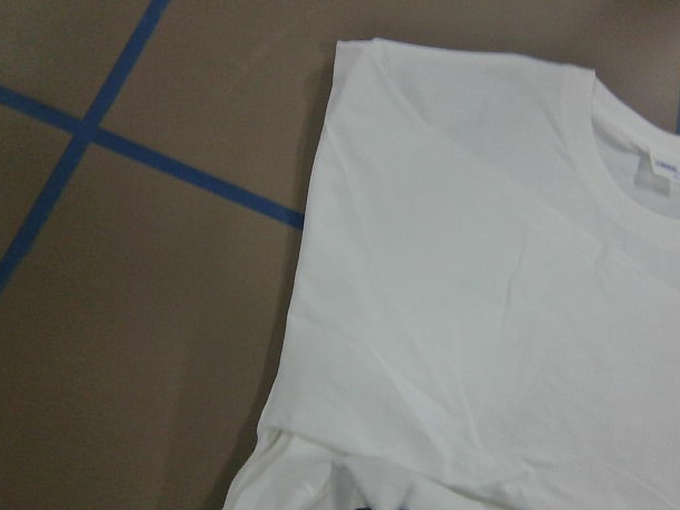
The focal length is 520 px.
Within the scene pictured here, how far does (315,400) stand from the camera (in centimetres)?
27.1

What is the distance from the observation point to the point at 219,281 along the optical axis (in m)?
0.297

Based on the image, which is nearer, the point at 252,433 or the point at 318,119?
the point at 252,433

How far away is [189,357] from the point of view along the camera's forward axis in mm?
285

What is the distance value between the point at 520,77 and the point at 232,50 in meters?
0.194

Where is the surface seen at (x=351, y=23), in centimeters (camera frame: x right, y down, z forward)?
(0.8, -16.0, 36.1)

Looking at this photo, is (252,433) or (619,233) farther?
(619,233)

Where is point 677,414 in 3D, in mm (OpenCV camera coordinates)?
(223, 106, 337)

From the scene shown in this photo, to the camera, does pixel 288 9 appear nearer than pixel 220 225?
No

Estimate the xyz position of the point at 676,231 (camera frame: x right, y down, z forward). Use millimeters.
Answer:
(235, -16, 360)

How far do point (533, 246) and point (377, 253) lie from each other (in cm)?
10.5

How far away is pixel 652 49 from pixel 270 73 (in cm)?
32.4

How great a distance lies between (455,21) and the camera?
1.263 feet

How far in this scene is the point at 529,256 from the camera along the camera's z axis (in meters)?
0.332

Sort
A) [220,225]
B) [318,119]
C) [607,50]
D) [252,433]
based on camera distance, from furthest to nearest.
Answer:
[607,50] > [318,119] > [220,225] > [252,433]

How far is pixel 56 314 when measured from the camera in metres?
0.272

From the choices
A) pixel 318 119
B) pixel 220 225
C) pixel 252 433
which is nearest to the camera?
pixel 252 433

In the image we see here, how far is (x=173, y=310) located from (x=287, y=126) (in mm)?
136

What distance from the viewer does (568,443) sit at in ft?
1.025

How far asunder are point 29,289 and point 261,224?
0.128m

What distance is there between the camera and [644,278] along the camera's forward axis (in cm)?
35.2

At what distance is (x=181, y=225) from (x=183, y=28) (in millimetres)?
133

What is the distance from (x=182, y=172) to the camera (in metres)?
0.307
